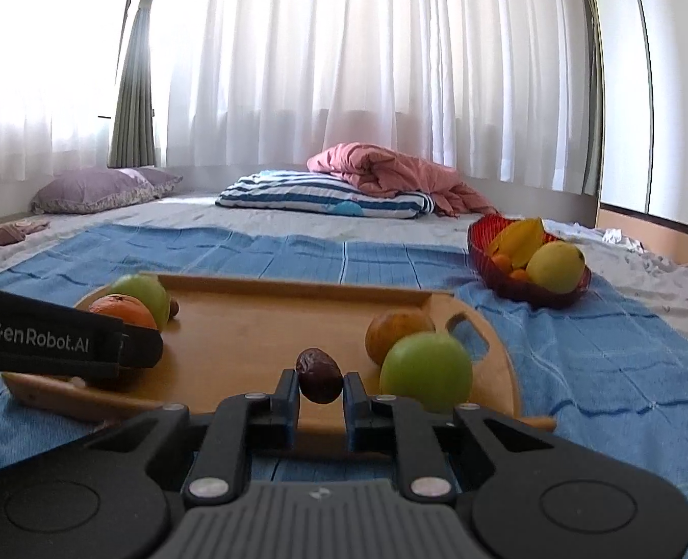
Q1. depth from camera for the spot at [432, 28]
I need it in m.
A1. 1.47 metres

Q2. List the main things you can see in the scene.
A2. Fruit, wooden tray, red bowl, blue cloth, pillows, pink bedding, curtains

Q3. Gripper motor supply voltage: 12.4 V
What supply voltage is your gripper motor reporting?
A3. 12.4 V

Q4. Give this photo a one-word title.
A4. Fruit

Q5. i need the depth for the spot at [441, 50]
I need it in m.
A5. 1.50 metres

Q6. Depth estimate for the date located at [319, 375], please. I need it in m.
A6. 0.14 metres

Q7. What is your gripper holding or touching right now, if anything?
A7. My gripper is holding a small, dark reddish-brown, wrinkled item that looks like a dried date.

